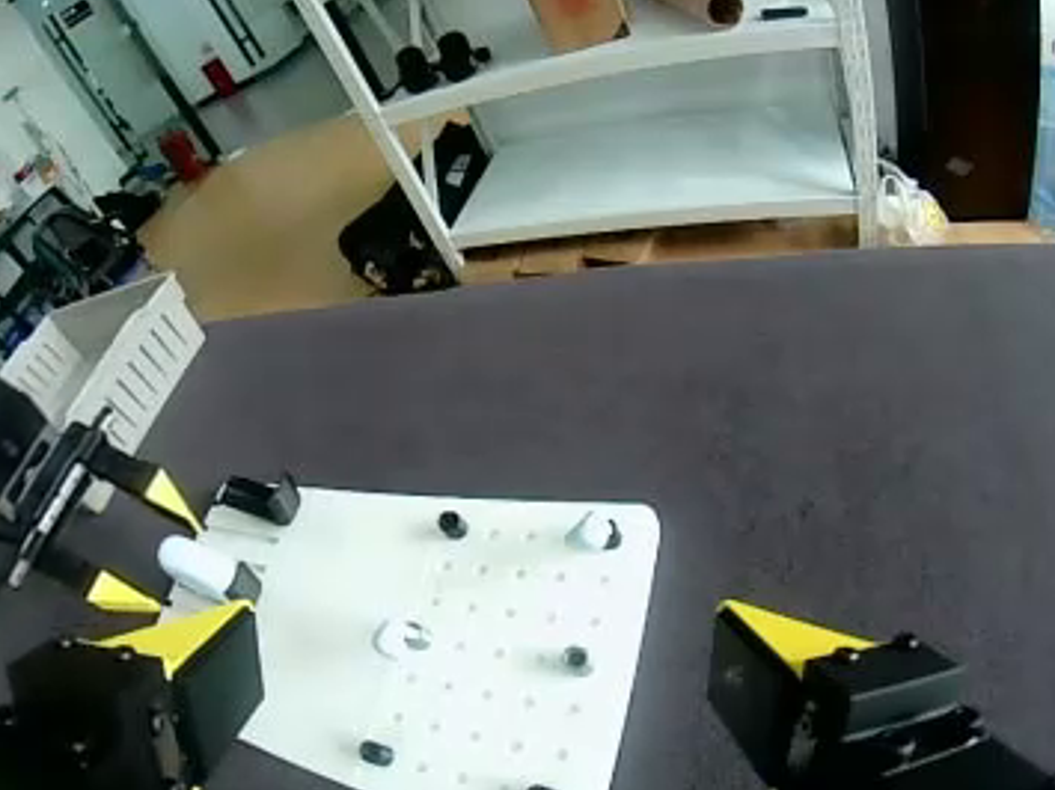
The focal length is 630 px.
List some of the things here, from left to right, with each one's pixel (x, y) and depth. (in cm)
white plastic basket: [126, 351]; 49.6 cm
white plastic peg: [203, 571]; 30.2 cm
white plastic peg: [402, 637]; 27.7 cm
white plastic peg: [595, 533]; 28.4 cm
white metal shelf: [661, 170]; 154.4 cm

